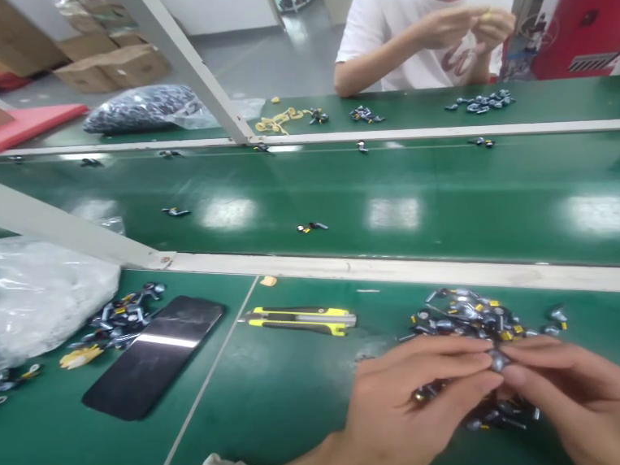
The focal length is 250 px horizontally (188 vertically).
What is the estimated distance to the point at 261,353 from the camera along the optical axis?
32.0 centimetres

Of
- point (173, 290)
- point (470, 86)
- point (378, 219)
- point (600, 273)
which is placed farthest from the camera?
point (378, 219)

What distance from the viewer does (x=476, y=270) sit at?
0.293 metres

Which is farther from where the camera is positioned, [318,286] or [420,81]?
[420,81]

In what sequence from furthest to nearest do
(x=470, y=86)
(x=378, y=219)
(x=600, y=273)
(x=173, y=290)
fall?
1. (x=378, y=219)
2. (x=470, y=86)
3. (x=173, y=290)
4. (x=600, y=273)

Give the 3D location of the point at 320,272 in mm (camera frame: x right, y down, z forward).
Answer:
(16, 76, 372)

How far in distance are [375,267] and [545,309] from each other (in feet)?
0.722

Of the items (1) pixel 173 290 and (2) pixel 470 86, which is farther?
(2) pixel 470 86

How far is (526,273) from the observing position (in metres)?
0.265

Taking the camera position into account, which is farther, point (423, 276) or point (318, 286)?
point (318, 286)

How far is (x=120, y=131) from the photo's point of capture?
1006 mm

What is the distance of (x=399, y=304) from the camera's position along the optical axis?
0.296m

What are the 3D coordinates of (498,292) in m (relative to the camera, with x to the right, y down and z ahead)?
(0.232, 0.100, 0.263)

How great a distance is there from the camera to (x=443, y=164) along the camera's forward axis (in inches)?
66.75

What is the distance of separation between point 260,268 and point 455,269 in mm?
288

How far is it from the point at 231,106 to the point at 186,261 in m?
0.468

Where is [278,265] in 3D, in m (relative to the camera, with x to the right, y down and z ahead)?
(-0.043, 0.067, 0.409)

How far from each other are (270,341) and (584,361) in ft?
1.004

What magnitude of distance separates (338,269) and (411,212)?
282.0 centimetres

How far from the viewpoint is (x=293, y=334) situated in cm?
31.6

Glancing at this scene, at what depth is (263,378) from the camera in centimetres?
29.9

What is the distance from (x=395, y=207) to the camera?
3018 mm

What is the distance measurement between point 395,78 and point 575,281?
0.905m
